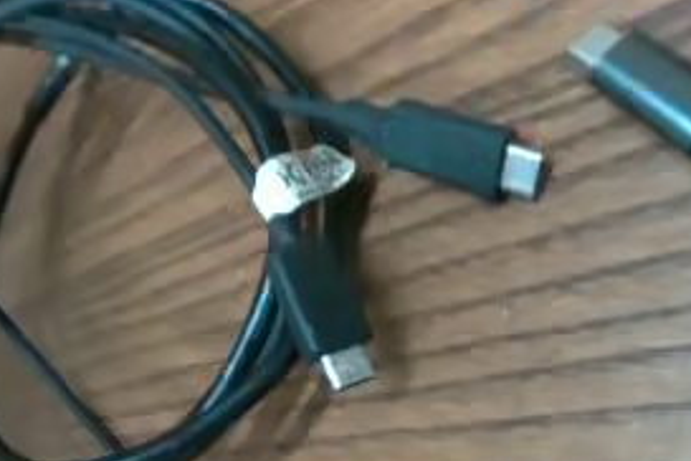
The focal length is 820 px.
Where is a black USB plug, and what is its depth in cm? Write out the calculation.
Location: (315, 282)
Edges: (295, 239), (353, 383)
Apparent size = √((353 − 295)² + (383 − 239)²) = 155 px
Actual size ≈ 2.7 cm
Distance = focal length × actual size / apparent size = 820 × 2.7 / 155 = 14.3 cm
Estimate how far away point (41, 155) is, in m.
0.253
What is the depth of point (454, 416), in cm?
14.1
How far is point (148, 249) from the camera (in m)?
0.208
